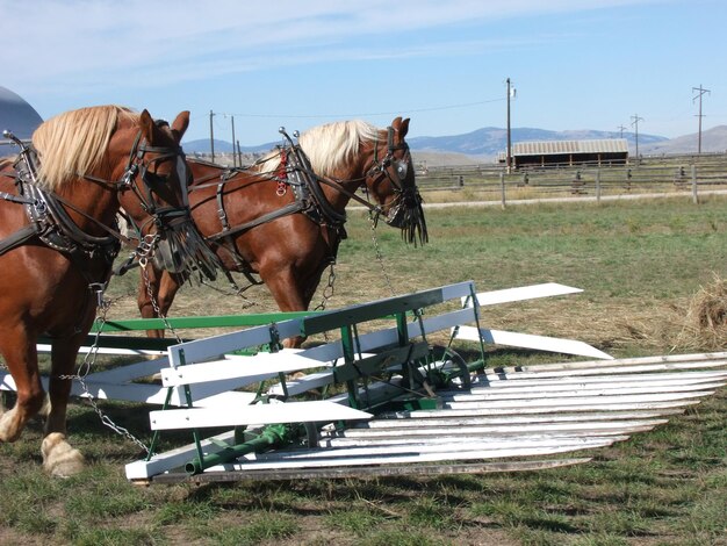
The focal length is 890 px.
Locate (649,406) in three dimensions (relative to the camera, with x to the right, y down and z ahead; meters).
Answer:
(1.54, 0.72, 4.77)

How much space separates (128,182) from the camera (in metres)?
4.83

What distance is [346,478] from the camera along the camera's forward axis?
4.48 m

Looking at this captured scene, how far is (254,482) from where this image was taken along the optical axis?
4801 millimetres

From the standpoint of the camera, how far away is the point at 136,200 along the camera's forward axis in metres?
4.86

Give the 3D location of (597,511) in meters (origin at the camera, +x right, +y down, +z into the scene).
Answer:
(1.12, 1.14, 4.25)

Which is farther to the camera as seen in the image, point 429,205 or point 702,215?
point 429,205

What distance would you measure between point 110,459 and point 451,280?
865cm

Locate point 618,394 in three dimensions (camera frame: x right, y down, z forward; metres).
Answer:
(1.51, 0.72, 5.24)

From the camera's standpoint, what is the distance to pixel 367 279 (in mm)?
14062

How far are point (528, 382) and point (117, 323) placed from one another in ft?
9.90

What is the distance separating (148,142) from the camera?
4832mm

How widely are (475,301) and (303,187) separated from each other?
5.48 ft

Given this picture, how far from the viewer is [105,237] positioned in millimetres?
5004

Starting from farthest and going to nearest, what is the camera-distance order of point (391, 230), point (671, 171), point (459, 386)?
1. point (671, 171)
2. point (391, 230)
3. point (459, 386)

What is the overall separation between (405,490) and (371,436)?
40 centimetres

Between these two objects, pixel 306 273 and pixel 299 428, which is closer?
pixel 299 428

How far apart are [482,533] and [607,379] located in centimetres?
208

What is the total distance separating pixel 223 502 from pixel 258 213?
3333mm

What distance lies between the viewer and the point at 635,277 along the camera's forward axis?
516 inches

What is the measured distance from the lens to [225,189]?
765 centimetres

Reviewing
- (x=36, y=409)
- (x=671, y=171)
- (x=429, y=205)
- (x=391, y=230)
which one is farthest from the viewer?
(x=671, y=171)

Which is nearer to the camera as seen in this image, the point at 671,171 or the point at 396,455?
the point at 396,455
